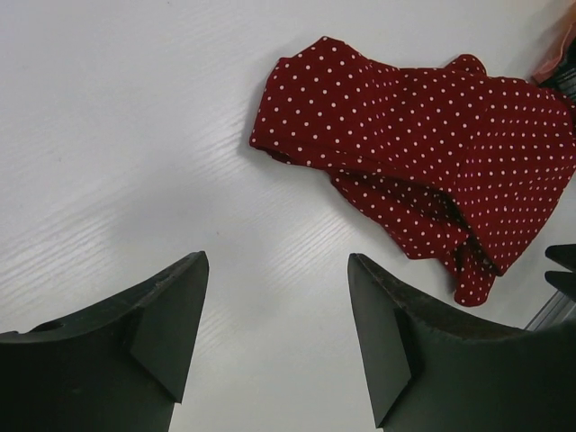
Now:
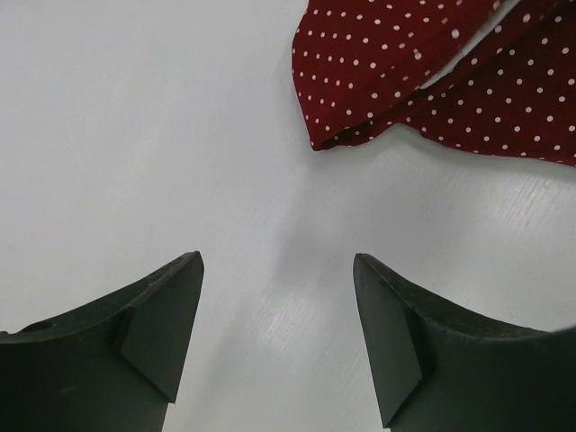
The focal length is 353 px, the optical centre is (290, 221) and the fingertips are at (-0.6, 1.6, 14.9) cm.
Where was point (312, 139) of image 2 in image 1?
[256, 137]
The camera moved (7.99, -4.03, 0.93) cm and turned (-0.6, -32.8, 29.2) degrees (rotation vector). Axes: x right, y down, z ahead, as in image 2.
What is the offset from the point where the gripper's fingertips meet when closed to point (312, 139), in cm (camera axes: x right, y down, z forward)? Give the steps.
In image 1: (256, 137)
Lens distortion: small
Without the rotation = (256, 137) rotated by (0.6, 32.8, -29.2) degrees = (418, 102)
Parallax in x = 418 − 312 = 106 px
Pixels from centre = 418 − 290 = 128 px
Depth = (focal length × move right − pixels from centre × move ahead) / parallax = (353 × 7.99 − 128 × 0.93) / 106 = (2820.47 − 119.04) / 106 = 2701.43 / 106 = 25.5 cm
Right of the camera = (x − centre x) × depth / focal length = (312 − 290) × 25.5 / 353 = 1.6 cm
Down from the camera = (y − centre y) × depth / focal length = (139 − 221) × 25.5 / 353 = -5.9 cm
From the fingertips = (right, down, depth) − fingertips = (1.6, -5.9, 25.5) − (-0.6, 1.6, 14.9) = (2.2, -7.5, 10.6) cm
Between the fingers? no
